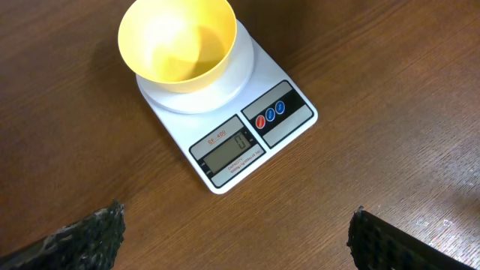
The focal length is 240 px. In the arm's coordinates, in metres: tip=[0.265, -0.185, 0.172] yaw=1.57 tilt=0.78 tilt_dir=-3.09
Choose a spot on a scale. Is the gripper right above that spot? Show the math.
Scale: pixel (247, 139)
Where the gripper would land: (248, 219)
Error right in the image: about 0.001 m
Error up in the image: about 0.086 m
Image right, in the arm's axes = (cos(yaw), sin(yaw)) = (cos(1.57), sin(1.57)) = (0.001, 1.000)
Image up, in the arm's axes = (-sin(yaw), cos(yaw)) = (-1.000, 0.001)
Move = error right * image right + error up * image up = 0.001 * (0.001, 1.000) + 0.086 * (-1.000, 0.001) = (-0.086, 0.001) m
New position = tip + move = (0.265, -0.185) + (-0.086, 0.001) = (0.179, -0.184) m
Distance to move = sqrt((-0.086)^2 + 0.001^2) = 0.086 m
Lined up (within 0.02 m)? 0.086 >= 0.02, so no
